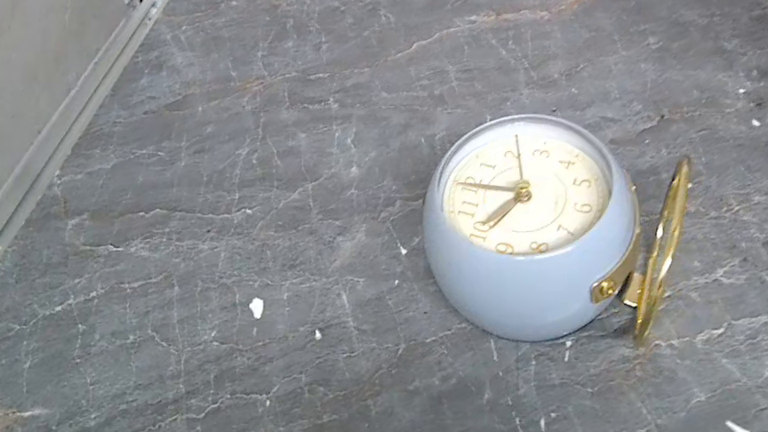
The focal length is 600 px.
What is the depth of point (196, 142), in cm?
35.3
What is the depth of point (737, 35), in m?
0.37
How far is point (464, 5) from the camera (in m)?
0.42
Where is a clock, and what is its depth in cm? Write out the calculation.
Pixel: (532, 228)
Endpoints: (517, 339), (579, 126)
Size in pixels = √((579 - 517)² + (339 - 126)²) = 222 px
Real size ≈ 8.7 cm
Distance from the camera = focal length × real size / size in pixels = 600 × 8.7 / 222 = 23.5 cm
